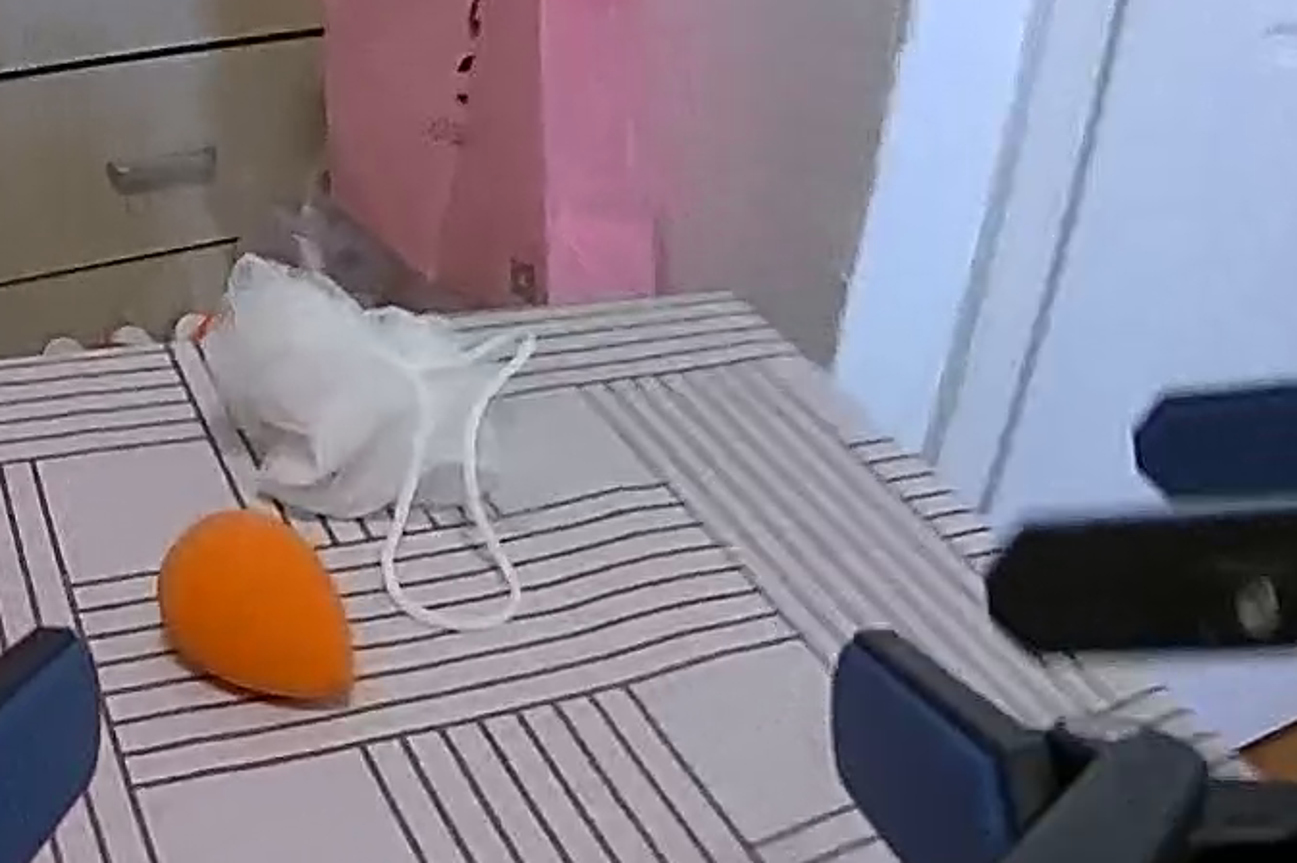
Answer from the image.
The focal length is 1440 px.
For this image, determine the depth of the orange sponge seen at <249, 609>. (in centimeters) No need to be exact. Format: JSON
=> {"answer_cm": 33}
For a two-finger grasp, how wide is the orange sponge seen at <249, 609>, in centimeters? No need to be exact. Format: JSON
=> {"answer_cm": 4}
